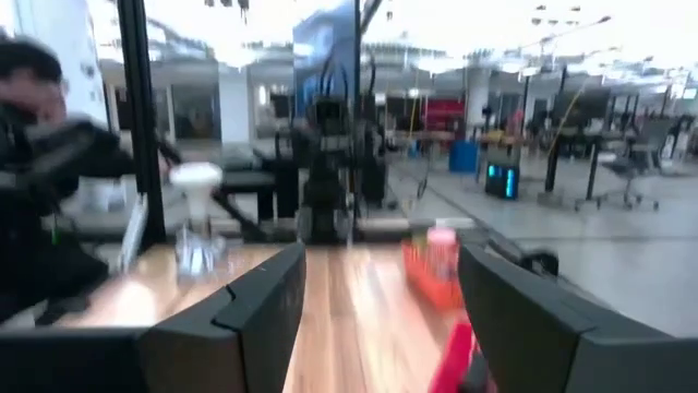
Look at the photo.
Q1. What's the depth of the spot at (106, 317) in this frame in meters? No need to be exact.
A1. 0.5 metres

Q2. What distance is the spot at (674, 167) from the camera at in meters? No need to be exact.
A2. 4.6 metres

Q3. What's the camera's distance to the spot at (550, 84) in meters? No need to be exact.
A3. 4.7 metres

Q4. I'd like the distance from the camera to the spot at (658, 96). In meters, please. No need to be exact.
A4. 4.5 metres

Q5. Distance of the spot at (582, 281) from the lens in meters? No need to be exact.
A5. 2.7 metres

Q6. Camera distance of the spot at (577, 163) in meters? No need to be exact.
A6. 4.8 metres

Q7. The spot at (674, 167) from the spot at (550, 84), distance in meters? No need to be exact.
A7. 2.0 metres

